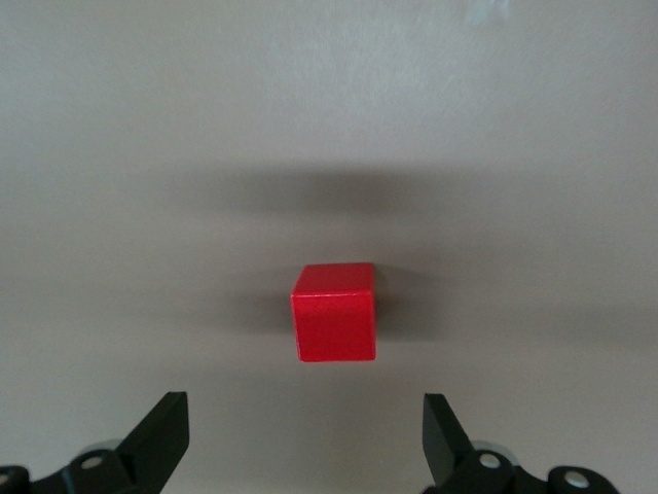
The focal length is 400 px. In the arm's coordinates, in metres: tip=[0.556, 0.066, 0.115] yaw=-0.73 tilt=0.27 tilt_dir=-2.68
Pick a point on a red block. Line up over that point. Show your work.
Red block: at (332, 298)
Where the gripper would land: (328, 308)
Gap right in the picture ≈ 0.003 m
Gap up in the picture ≈ 0.007 m
Picture right, in the arm's axes = (cos(yaw), sin(yaw)) = (cos(-0.73), sin(-0.73)) = (0.745, -0.667)
Picture up, in the arm's axes = (-sin(yaw), cos(yaw)) = (0.667, 0.745)
Move = gap right × picture right + gap up × picture up = 0.003 × (0.745, -0.667) + 0.007 × (0.667, 0.745) = (0.007, 0.003) m
Target = tip + move = (0.556, 0.066) + (0.007, 0.003) = (0.563, 0.069) m
Distance to move = √(0.007² + 0.003²) = 0.008 m
Already lined up (within 0.02 m)? 0.008 < 0.02, so yes
